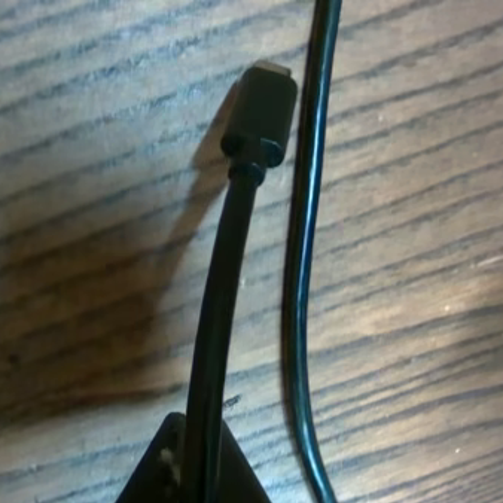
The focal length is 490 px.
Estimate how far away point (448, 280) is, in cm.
12.1
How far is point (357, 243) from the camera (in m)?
0.116
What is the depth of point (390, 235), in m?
0.117
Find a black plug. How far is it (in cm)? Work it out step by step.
Position in the image: (255, 139)
Endpoints: (230, 115), (290, 129)
Size in the image = √((290 - 230)² + (129 - 115)²) = 62 px
Physical size ≈ 1.2 cm
Depth = focal length · physical size / size in the image = 490 · 1.2 / 62 = 9.5 cm
